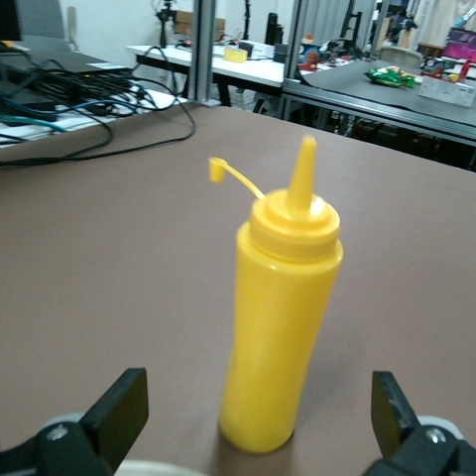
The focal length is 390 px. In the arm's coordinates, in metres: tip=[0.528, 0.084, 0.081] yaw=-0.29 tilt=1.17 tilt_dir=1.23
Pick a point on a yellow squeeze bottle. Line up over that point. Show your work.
Yellow squeeze bottle: pixel (290, 247)
Where the gripper would land: below the picture
Offset right in the picture ~ 0.005 m
Offset up in the picture ~ 0.018 m
Picture right, in the arm's axes = (cos(yaw), sin(yaw)) = (cos(-0.29), sin(-0.29)) = (0.958, -0.286)
Picture up, in the arm's axes = (-sin(yaw), cos(yaw)) = (0.286, 0.958)
Move = offset right * picture right + offset up * picture up = 0.005 * (0.958, -0.286) + 0.018 * (0.286, 0.958) = (0.010, 0.016) m
New position = tip + move = (0.528, 0.084) + (0.010, 0.016) = (0.538, 0.100) m
Distance to move = sqrt(0.010**2 + 0.016**2) = 0.019 m
Lined up before the move (within 0.02 m)? 0.019 < 0.02, so yes
